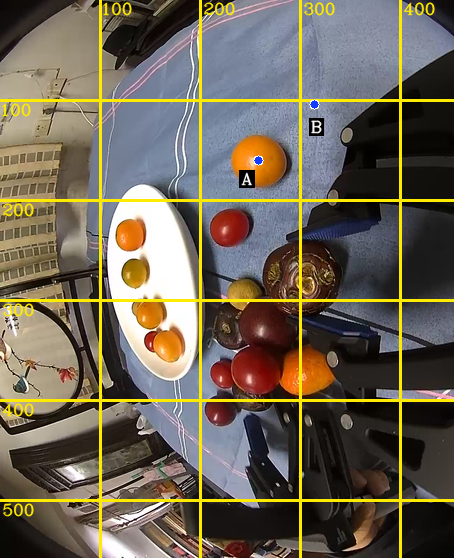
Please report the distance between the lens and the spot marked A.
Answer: 12.1 centimeters.
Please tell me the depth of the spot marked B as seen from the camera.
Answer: 10.8 centimeters.
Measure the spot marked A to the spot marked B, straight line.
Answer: 6.6 centimeters.
